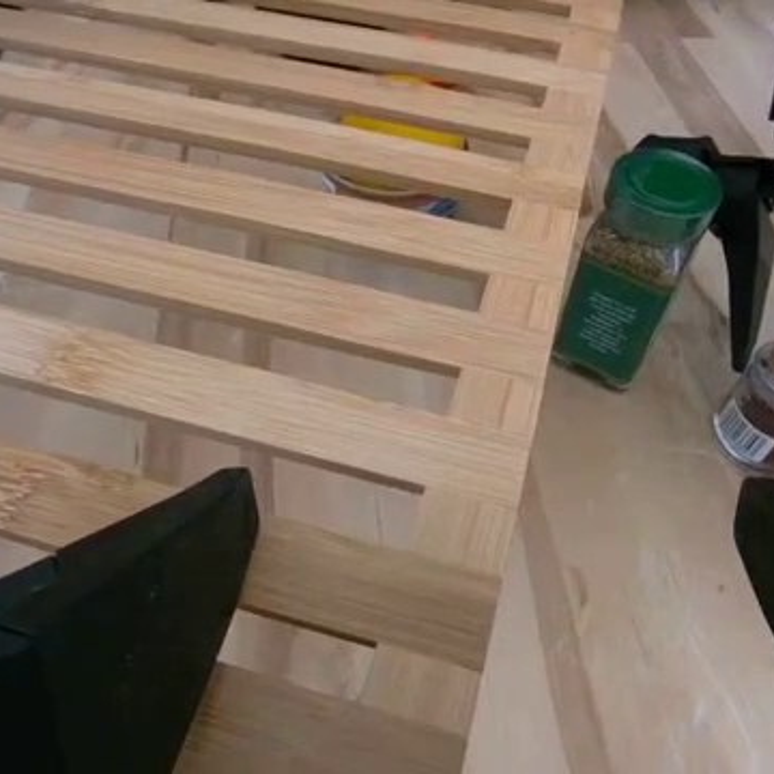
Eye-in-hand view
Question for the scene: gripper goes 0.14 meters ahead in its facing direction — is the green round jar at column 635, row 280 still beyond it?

yes

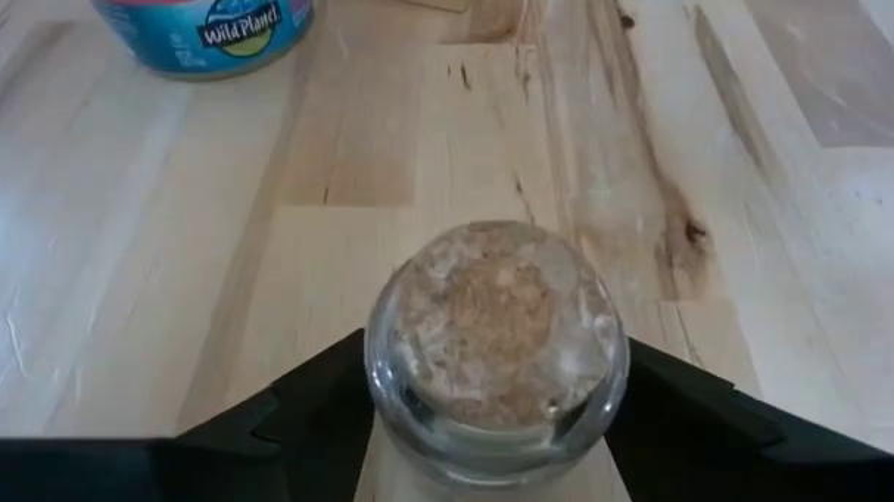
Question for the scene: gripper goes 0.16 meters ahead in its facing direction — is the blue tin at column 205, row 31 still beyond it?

no

